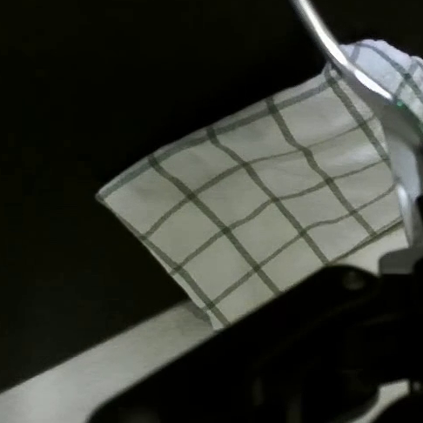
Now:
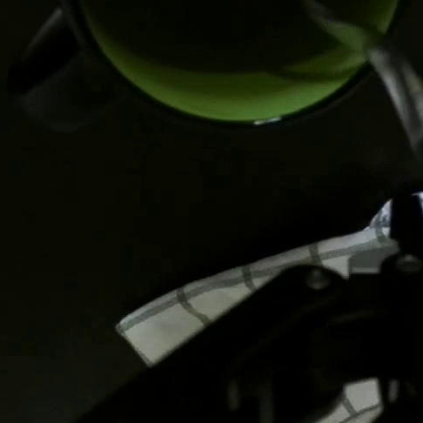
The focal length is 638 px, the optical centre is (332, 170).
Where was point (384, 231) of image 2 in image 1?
[333, 72]
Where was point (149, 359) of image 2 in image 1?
[131, 223]
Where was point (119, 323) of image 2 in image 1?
[98, 192]
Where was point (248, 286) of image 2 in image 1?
[215, 144]
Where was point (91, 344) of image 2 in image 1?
[75, 217]
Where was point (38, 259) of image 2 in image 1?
[12, 135]
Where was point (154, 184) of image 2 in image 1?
[112, 49]
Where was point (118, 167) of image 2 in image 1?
[76, 34]
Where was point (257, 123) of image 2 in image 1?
out of view
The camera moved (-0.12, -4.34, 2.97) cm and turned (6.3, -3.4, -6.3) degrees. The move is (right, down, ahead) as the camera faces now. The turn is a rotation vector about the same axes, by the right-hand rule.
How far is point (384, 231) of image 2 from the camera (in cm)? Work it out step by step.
Same point in image 1: (333, 72)
Lens distortion: small
Without the rotation = (333, 72) rotated by (-6.3, 3.4, 6.3) degrees = (377, 145)
Shift in y = 145 − 231 = -86 px
Pixels from centre = 145 − 170 = -25 px
Depth = (focal length × move down − pixels from centre × move ahead) / shift = (638 × (-4.34) − (-25) × 2.97) / (-86) = (-2768.92 − (-74.25)) / (-86) = -2694.67 / (-86) = 31.3 cm
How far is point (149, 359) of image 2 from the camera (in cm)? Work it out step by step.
Same point in image 1: (131, 223)
Lens distortion: small
Without the rotation = (131, 223) rotated by (-6.3, 3.4, 6.3) degrees = (161, 273)
Shift in y = 273 − 359 = -86 px
Pixels from centre = 273 − 170 = 103 px
Depth = (focal length × move down − pixels from centre × move ahead) / shift = (638 × (-4.34) − 103 × 2.97) / (-86) = (-2768.92 − 305.91) / (-86) = -3074.83 / (-86) = 35.8 cm
